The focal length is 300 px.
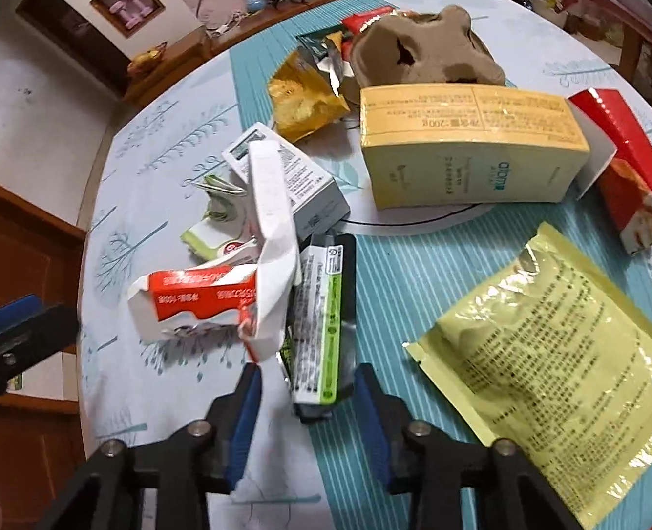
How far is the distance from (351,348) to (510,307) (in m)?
0.066

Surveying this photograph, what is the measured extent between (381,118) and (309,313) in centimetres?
9.3

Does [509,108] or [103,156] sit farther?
[103,156]

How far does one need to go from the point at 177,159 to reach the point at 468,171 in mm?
260

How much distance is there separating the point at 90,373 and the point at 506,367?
319 mm

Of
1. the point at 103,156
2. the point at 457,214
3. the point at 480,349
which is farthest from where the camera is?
the point at 103,156

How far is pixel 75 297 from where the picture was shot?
4.712ft

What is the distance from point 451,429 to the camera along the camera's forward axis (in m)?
0.115

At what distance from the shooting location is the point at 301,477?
126 millimetres

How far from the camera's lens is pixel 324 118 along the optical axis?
0.179 m

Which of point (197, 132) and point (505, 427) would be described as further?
point (197, 132)

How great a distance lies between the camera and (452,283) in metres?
0.140

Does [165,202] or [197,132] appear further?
[197,132]

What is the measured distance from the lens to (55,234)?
1.387m

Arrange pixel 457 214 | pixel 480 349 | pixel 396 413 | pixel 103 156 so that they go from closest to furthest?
pixel 396 413 → pixel 480 349 → pixel 457 214 → pixel 103 156

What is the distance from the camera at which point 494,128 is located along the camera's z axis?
0.347 ft

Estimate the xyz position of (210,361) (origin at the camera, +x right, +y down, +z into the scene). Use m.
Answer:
(-0.071, 0.059, 0.167)

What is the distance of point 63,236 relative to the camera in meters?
1.441

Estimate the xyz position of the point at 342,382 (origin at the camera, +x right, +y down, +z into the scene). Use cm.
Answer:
(0.6, 4.3, 10.4)

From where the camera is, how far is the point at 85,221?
1.621 metres

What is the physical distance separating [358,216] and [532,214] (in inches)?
4.02

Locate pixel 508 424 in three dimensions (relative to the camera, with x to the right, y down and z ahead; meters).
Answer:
(0.078, 0.064, 0.095)

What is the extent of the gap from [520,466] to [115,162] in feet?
1.611
